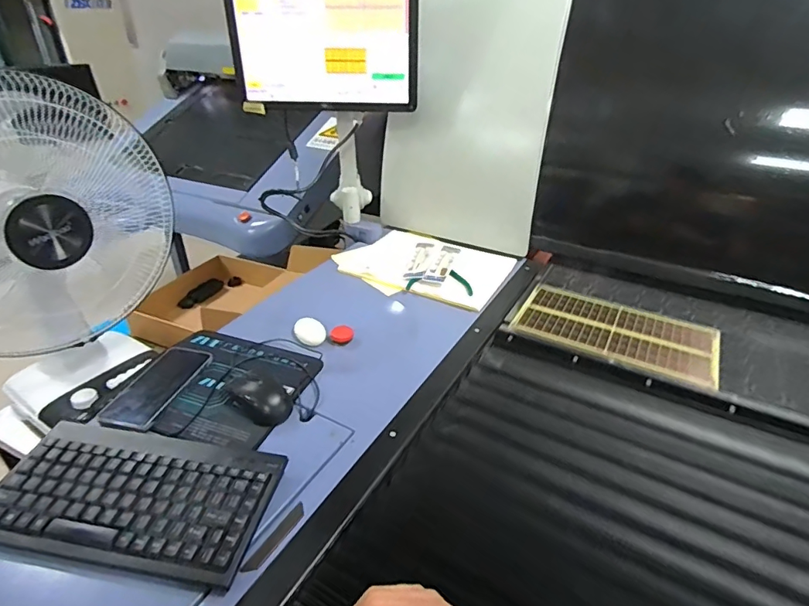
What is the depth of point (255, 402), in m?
0.639
